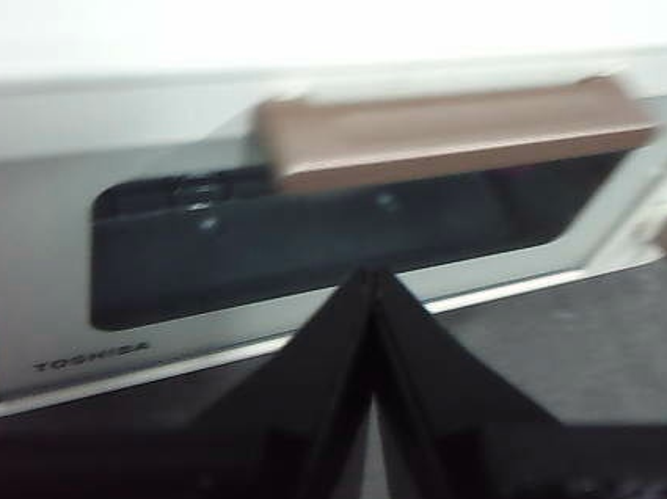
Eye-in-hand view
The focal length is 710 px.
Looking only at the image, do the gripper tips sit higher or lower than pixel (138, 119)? lower
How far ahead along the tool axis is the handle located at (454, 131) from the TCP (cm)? 9.1
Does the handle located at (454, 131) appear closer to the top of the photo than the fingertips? yes
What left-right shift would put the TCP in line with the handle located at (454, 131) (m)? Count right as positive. 0.023
